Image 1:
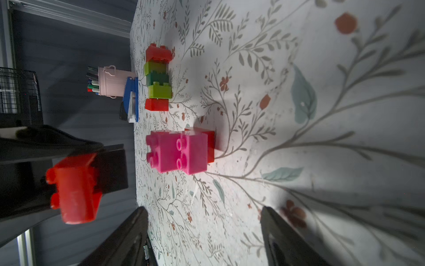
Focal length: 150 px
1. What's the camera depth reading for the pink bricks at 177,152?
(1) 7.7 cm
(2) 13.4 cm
2
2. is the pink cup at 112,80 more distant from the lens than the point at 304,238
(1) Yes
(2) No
1
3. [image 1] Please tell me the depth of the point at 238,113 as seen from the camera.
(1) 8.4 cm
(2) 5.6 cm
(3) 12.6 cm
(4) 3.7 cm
3
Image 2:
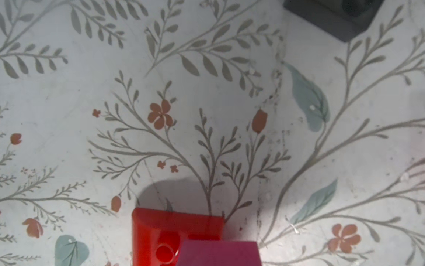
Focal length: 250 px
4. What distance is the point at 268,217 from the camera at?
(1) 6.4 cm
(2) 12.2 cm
2
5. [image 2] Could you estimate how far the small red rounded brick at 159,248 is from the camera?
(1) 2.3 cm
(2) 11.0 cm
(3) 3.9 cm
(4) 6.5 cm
2
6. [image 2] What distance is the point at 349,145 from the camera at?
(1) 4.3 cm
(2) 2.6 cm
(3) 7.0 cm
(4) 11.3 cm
4
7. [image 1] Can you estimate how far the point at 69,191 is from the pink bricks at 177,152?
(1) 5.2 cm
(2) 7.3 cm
2
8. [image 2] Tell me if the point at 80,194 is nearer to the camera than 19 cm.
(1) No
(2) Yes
2
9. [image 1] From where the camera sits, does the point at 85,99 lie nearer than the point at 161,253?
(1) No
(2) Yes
1
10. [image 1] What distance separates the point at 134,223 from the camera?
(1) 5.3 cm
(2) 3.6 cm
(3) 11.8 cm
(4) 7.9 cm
4
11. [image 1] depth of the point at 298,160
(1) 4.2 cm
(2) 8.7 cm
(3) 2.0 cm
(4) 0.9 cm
2
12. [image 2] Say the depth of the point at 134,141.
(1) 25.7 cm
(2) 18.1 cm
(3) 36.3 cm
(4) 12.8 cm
4
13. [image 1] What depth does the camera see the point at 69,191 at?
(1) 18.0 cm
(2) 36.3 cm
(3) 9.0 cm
3
